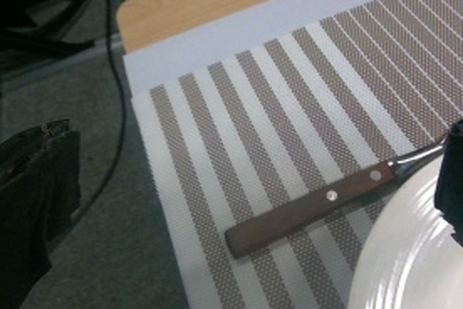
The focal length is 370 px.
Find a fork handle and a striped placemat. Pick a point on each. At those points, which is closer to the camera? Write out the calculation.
Fork handle: at (275, 224), depth ≈ 19.3 cm
Striped placemat: at (344, 93), depth ≈ 23.7 cm
Depths: 19.3 < 23.7
Answer: fork handle
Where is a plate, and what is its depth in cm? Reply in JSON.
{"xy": [423, 281], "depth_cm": 15.2}
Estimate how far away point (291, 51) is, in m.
0.262
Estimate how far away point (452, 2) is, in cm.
26.2
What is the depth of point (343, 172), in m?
0.210
